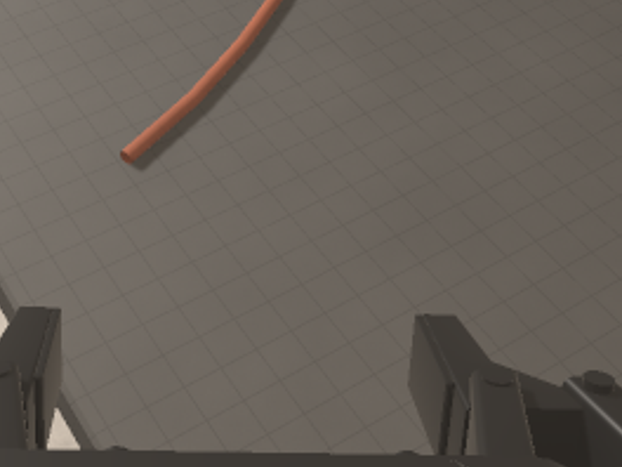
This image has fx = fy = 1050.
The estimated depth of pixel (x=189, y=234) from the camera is 39.2cm.
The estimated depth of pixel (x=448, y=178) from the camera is 42.1cm.
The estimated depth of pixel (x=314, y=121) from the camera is 43.4cm.
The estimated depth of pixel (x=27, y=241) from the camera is 38.3cm.
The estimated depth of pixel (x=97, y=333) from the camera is 36.2cm.
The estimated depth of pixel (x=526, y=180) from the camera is 42.3cm.
